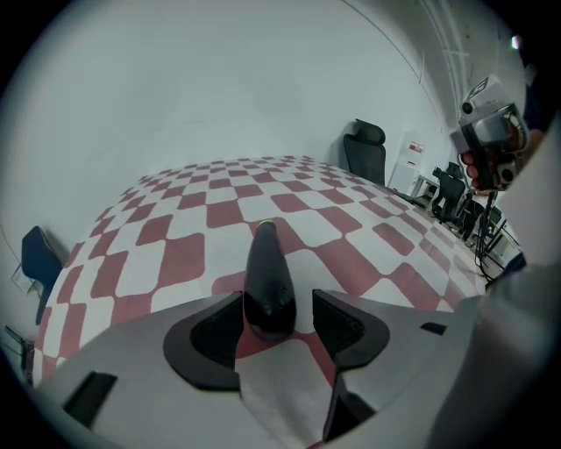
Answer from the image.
Where along the depth axis is the spot at pixel 314,285, counting from the camera?
a: 14 cm
b: 7 cm

a

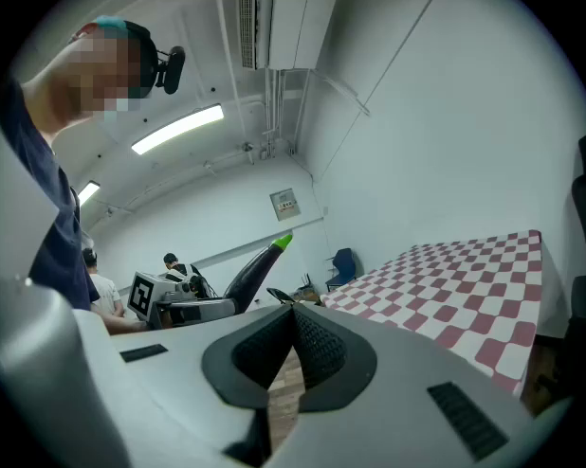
Where along the depth axis is the spot at pixel 181,219, counting from the camera?
a: 251 cm
b: 132 cm

a

